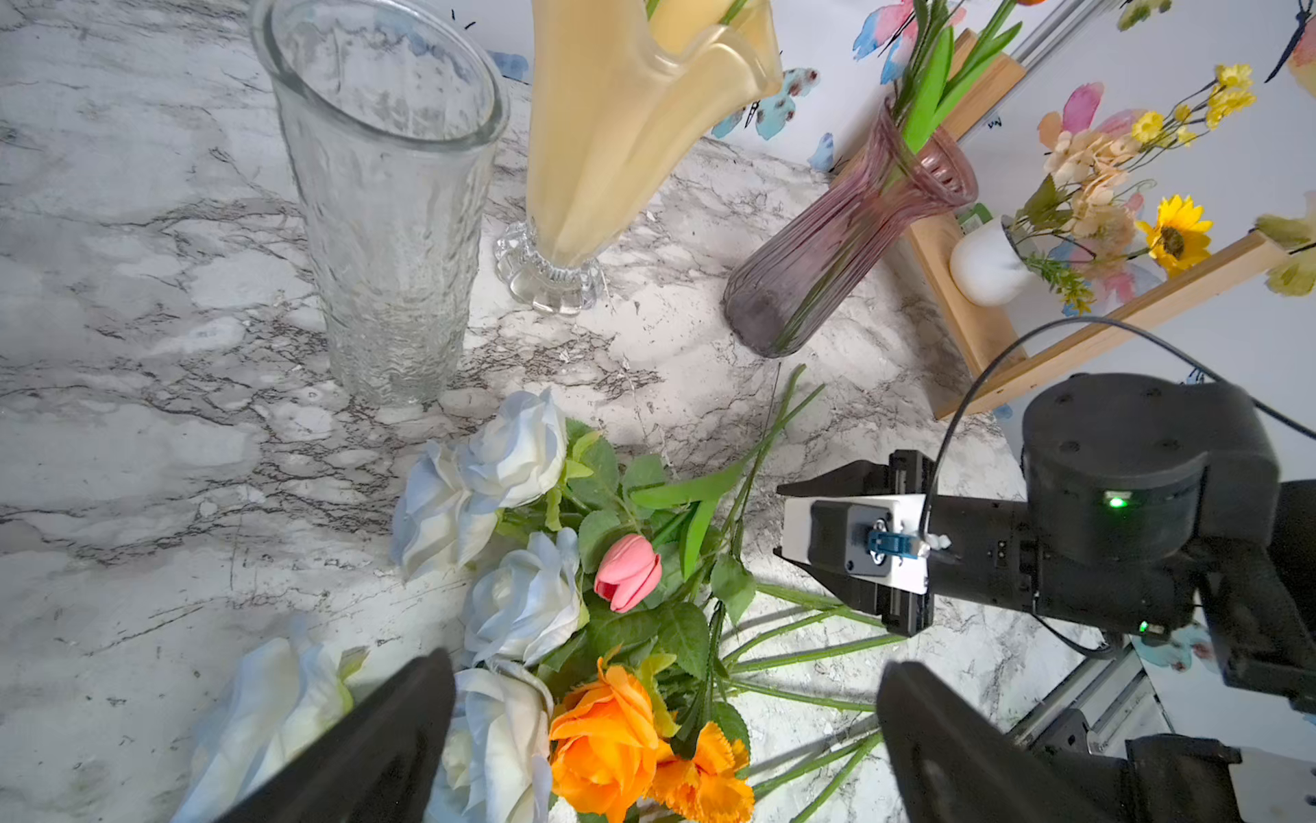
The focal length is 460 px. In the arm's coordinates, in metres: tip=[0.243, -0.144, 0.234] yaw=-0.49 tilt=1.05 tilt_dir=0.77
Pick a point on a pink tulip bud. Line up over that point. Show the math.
Pink tulip bud: at (628, 575)
Spot straight below the gripper: (512, 687)
Offset right in the picture ≈ 0.054 m
Offset up in the picture ≈ 0.050 m
Picture right, in the arm's axes = (cos(yaw), sin(yaw)) = (cos(-0.49), sin(-0.49)) = (0.882, -0.471)
Picture up, in the arm's axes = (-sin(yaw), cos(yaw)) = (0.471, 0.882)
Move = offset right · picture right + offset up · picture up = 0.054 · (0.882, -0.471) + 0.050 · (0.471, 0.882) = (0.071, 0.019) m
Target = tip + move = (0.243, -0.144) + (0.071, 0.019) = (0.314, -0.125) m
Distance to move = √(0.071² + 0.019²) = 0.073 m
Already lined up (within 0.02 m)? 0.073 ≥ 0.02, so no
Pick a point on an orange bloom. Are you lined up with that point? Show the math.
Orange bloom: at (610, 744)
Spot straight below the gripper: (512, 687)
Offset right in the picture ≈ 0.044 m
Offset up in the picture ≈ -0.022 m
Picture right, in the arm's axes = (cos(yaw), sin(yaw)) = (cos(-0.49), sin(-0.49)) = (0.882, -0.471)
Picture up, in the arm's axes = (-sin(yaw), cos(yaw)) = (0.471, 0.882)
Move = offset right · picture right + offset up · picture up = 0.044 · (0.882, -0.471) + (-0.022) · (0.471, 0.882) = (0.028, -0.040) m
Target = tip + move = (0.243, -0.144) + (0.028, -0.040) = (0.271, -0.184) m
Distance to move = √(0.028² + (-0.040)²) = 0.049 m
Lined up (within 0.02 m)? 0.049 ≥ 0.02, so no
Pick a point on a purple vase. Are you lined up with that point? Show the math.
Purple vase: at (788, 287)
Spot straight below the gripper: (512, 687)
Offset right in the picture ≈ 0.187 m
Offset up in the picture ≈ 0.287 m
Picture right, in the arm's axes = (cos(yaw), sin(yaw)) = (cos(-0.49), sin(-0.49)) = (0.882, -0.471)
Picture up, in the arm's axes = (-sin(yaw), cos(yaw)) = (0.471, 0.882)
Move = offset right · picture right + offset up · picture up = 0.187 · (0.882, -0.471) + 0.287 · (0.471, 0.882) = (0.300, 0.165) m
Target = tip + move = (0.243, -0.144) + (0.300, 0.165) = (0.543, 0.021) m
Distance to move = √(0.300² + 0.165²) = 0.342 m
Lined up (within 0.02 m)? 0.342 ≥ 0.02, so no
